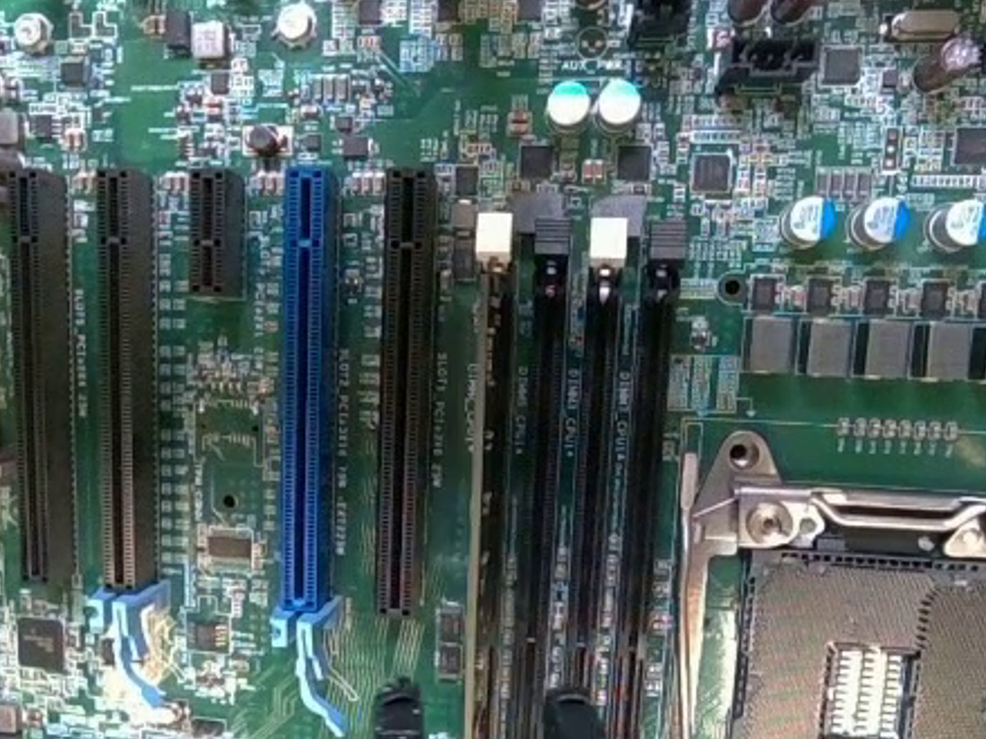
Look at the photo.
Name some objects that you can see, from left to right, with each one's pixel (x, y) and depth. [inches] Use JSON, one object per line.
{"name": "black expansion slot", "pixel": [39, 259], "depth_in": 7.3}
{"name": "black expansion slot", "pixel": [124, 196], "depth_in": 7.1}
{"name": "black RAM slot", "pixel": [216, 196], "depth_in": 6.9}
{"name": "black expansion slot", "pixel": [412, 198], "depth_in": 6.8}
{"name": "cylindrical capacitor", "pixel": [569, 102], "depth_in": 6.4}
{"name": "cylindrical capacitor", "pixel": [807, 223], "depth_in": 6.3}
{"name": "cylindrical capacitor", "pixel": [879, 223], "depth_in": 6.2}
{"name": "cylindrical capacitor", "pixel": [953, 59], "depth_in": 5.9}

